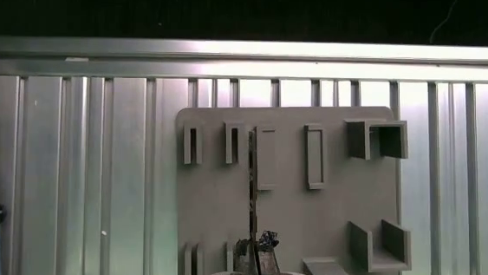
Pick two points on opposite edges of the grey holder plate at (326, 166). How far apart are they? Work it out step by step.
True size ≈ 20.9 cm
Edges: (178, 201), (397, 201)
Size in pixels = 397 - 178 = 219 px
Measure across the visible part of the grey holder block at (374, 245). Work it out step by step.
True size ≈ 4.9 cm
Edges: (350, 247), (409, 244)
Size in pixels = √((409 - 350)² + (247 - 244)²) = 59 px
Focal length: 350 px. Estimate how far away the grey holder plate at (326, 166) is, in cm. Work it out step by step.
Depth = focal length · true size / size in pixels = 350 · 20.9 / 219 = 33.4 cm
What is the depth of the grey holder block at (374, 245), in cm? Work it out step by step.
Depth = focal length · true size / size in pixels = 350 · 4.9 / 59 = 29.1 cm
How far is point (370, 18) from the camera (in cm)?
116.5
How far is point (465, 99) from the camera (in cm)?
34.4
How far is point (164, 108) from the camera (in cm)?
32.4
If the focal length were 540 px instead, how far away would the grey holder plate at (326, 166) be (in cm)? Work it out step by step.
Depth = focal length · true size / size in pixels = 540 · 20.9 / 219 = 51.5 cm
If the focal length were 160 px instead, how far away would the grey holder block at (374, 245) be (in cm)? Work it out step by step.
Depth = focal length · true size / size in pixels = 160 · 4.9 / 59 = 13.3 cm
